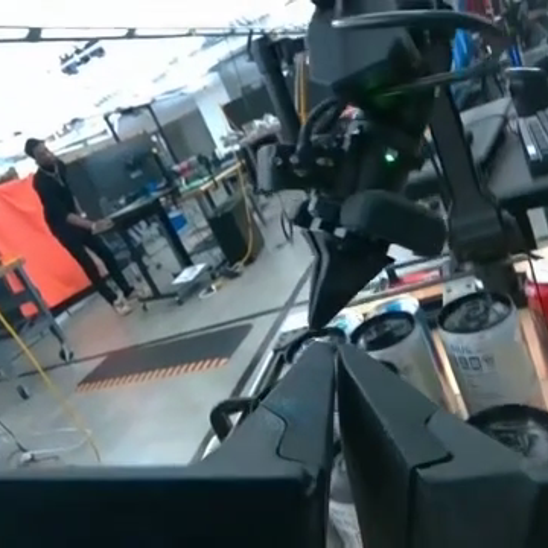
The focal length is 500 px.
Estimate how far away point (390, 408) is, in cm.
7.4
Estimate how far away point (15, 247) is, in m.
4.784
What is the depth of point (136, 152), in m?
4.258
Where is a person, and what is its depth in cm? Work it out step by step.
Position in the image: (66, 198)
Edges: (36, 170), (133, 294)
Size in pixels = √((133 - 36)² + (294 - 170)²) = 157 px
Actual size ≈ 141.4 cm
Depth = focal length × actual size / size in pixels = 500 × 141.4 / 157 = 450.3 cm
